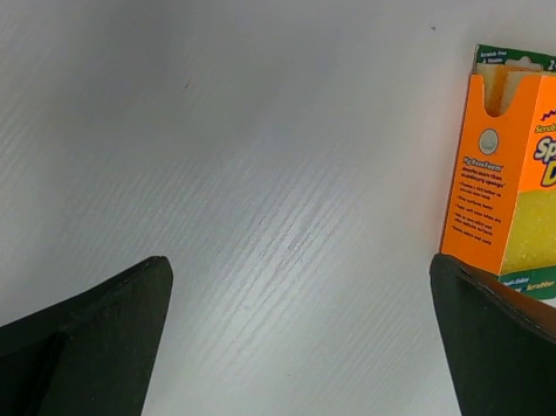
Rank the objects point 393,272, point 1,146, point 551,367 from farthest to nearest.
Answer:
point 393,272 > point 1,146 > point 551,367

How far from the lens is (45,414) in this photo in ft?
0.27

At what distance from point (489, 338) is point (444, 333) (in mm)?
34

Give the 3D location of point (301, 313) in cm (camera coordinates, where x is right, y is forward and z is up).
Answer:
(1.3, 25.5, -5.9)

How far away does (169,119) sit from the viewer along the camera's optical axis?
209mm

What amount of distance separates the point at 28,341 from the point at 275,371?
0.644 feet

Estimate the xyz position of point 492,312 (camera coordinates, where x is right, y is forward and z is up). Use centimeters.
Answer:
(4.8, 9.9, -2.3)

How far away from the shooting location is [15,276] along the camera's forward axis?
0.21 metres

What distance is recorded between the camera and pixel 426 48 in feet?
0.77

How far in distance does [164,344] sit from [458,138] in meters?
0.20

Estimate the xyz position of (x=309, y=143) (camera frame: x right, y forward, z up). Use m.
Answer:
(0.016, 0.230, 0.033)

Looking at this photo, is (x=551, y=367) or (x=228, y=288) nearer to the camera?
(x=551, y=367)

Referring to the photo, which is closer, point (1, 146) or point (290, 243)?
point (1, 146)

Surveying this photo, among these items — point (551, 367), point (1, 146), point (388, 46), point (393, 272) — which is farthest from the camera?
point (393, 272)

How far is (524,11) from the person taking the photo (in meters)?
0.24

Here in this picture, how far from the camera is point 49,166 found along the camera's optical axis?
0.20 meters

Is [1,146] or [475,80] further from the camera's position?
[475,80]

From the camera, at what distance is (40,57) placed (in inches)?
7.43

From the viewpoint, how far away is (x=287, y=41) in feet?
0.70

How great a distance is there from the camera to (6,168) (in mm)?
196

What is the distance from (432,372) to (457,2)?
0.734 ft

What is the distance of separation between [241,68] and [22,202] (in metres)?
0.11

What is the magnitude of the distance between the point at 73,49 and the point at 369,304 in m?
0.20
